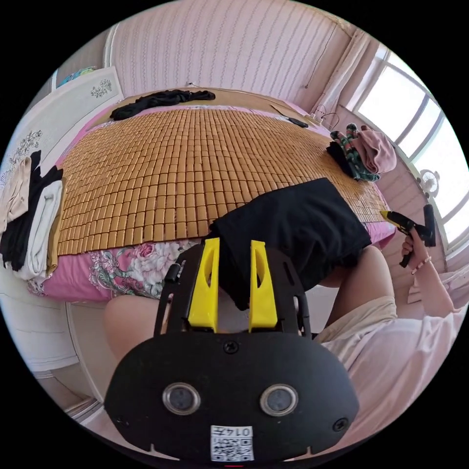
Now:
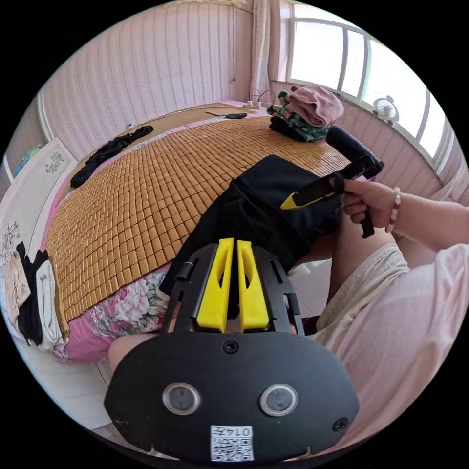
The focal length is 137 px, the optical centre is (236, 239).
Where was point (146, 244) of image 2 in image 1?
[190, 208]
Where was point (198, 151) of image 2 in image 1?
[259, 140]
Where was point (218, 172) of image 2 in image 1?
[276, 170]
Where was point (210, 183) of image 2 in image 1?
[267, 177]
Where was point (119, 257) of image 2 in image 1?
[153, 209]
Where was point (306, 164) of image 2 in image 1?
[348, 199]
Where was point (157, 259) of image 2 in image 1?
[198, 227]
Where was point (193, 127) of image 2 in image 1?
[257, 114]
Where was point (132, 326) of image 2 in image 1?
[143, 288]
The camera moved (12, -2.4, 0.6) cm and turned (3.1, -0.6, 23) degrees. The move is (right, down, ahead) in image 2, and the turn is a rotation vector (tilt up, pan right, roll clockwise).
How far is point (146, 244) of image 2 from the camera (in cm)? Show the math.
In image 1: (190, 208)
Lens distortion: too large to triangulate
Depth by eye ≈ 34.5 cm
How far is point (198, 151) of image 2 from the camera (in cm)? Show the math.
In image 1: (259, 140)
Lens distortion: too large to triangulate
Depth by eye ≈ 58.8 cm
